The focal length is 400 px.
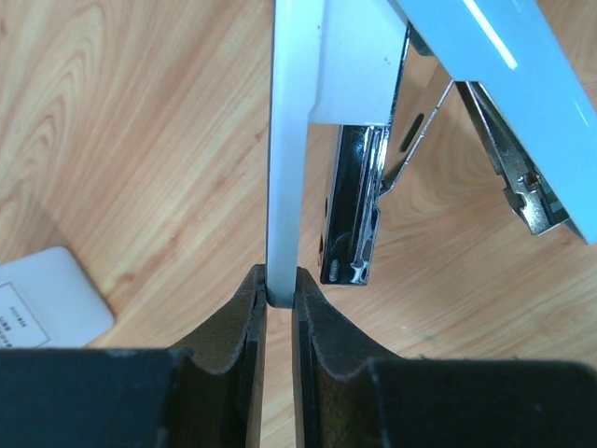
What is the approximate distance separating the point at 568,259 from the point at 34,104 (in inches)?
13.22

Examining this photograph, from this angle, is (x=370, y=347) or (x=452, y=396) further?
(x=370, y=347)

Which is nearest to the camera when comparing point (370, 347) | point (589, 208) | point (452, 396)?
point (452, 396)

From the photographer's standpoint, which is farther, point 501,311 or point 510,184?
point 501,311

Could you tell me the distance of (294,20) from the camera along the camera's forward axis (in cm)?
8.0

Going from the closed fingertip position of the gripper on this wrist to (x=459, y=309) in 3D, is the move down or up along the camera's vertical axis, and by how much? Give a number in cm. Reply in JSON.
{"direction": "down", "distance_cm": 2.5}

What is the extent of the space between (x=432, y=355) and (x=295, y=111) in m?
0.177

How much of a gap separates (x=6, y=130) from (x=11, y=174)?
34mm

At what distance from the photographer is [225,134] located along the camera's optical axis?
0.750 feet

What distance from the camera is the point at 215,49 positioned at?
217 millimetres

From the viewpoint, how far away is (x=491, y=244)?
19.3 centimetres

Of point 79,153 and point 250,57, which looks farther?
point 79,153

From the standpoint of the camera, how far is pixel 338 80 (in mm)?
88

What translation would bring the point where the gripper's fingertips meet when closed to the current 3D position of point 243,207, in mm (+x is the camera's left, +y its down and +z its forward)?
(25, -28, 88)

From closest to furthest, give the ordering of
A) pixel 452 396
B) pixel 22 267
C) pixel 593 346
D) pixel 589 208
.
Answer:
pixel 452 396, pixel 589 208, pixel 593 346, pixel 22 267

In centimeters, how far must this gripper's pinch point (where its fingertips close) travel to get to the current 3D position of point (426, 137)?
9.9

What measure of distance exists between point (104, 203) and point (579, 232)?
268 millimetres

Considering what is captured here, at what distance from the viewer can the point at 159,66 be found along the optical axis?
0.761 ft

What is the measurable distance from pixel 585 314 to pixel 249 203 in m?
0.175

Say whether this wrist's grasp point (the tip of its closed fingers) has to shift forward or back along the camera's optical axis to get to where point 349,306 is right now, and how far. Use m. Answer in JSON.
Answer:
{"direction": "forward", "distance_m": 0.080}

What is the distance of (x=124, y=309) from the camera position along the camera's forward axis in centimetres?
29.8

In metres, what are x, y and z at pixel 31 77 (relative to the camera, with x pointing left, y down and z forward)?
(0.184, -0.101, 0.269)

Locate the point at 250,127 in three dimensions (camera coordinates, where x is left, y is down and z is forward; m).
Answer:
(0.027, -0.053, 0.222)

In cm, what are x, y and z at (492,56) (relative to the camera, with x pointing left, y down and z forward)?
(-3.9, -3.4, 8.3)

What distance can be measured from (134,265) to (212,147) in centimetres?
11.0

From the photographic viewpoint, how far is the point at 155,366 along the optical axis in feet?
0.109

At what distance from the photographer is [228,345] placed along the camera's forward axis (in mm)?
78
